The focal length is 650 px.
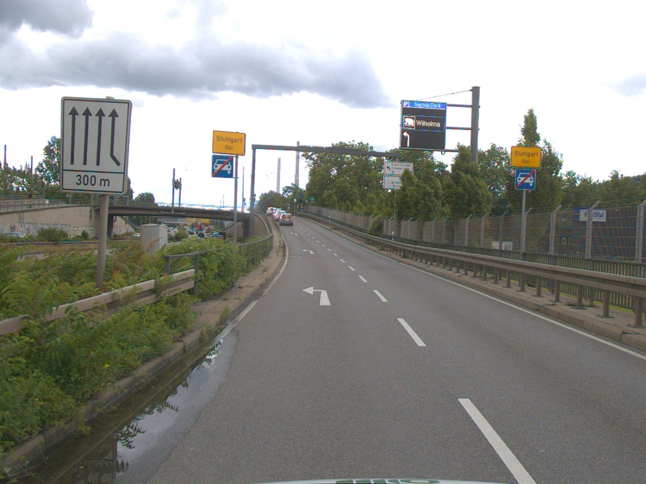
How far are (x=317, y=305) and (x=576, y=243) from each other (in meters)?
6.85

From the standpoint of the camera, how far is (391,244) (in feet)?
145

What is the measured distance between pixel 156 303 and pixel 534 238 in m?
16.0

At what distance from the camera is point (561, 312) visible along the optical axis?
42.5 ft

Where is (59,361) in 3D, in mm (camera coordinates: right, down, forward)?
(-2186, 948, 5544)

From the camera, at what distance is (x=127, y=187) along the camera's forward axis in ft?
38.0

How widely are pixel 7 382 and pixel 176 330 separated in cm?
427

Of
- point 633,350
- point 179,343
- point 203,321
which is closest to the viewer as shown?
point 179,343

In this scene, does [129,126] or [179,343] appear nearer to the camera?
[179,343]

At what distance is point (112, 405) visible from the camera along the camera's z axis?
5.87 m

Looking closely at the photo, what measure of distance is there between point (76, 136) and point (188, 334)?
4.73 m

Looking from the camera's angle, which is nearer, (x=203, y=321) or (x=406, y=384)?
(x=406, y=384)

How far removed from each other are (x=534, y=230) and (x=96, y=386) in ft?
60.8

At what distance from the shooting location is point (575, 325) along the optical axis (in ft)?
39.1

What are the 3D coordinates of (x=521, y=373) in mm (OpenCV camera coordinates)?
(2351, 1487, 7654)

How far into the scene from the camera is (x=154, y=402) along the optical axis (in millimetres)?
7229

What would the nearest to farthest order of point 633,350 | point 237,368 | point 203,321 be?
point 237,368 → point 633,350 → point 203,321

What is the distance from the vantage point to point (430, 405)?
6070 millimetres

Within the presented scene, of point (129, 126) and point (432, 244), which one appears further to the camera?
point (432, 244)

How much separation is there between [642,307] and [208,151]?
452 inches

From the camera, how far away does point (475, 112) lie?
111 feet

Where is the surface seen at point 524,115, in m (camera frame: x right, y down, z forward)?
(6.96, -4.15, 22.16)

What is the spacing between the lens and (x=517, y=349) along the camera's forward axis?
9.26 metres
